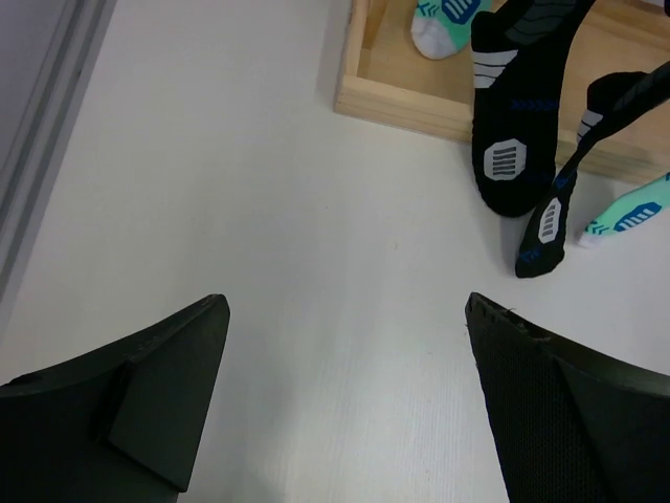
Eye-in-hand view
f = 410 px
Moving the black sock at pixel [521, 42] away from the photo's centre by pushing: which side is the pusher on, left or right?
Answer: Left
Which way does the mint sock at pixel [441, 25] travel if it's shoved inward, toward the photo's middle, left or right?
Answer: Left
